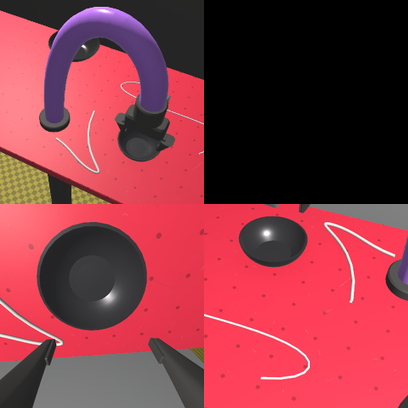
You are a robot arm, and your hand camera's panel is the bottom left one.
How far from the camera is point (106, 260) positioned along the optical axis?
0.480 feet

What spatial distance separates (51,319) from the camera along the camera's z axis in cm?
18.6

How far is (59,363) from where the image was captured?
0.591 meters

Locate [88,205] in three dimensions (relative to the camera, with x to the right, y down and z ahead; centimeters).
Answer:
(-1.6, -11.3, 12.1)

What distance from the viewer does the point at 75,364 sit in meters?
0.583

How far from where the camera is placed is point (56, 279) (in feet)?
0.458

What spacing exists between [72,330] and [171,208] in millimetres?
220

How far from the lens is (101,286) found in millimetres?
163

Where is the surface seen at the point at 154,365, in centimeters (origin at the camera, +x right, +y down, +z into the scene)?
(26.1, 30.3, 58.0)

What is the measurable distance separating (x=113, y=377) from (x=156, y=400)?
18.3 cm

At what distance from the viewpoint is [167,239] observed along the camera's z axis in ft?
0.481

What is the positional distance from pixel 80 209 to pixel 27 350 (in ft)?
0.850

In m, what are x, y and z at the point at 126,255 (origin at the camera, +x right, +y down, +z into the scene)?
(0.028, -0.058, 0.129)

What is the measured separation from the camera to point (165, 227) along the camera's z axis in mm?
140

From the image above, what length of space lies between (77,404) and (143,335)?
1.441ft

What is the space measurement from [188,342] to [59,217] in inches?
12.30

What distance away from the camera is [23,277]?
149 millimetres

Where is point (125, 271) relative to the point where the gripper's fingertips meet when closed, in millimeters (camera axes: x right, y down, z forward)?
(30, -78, 44)

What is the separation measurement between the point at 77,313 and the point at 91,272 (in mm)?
64
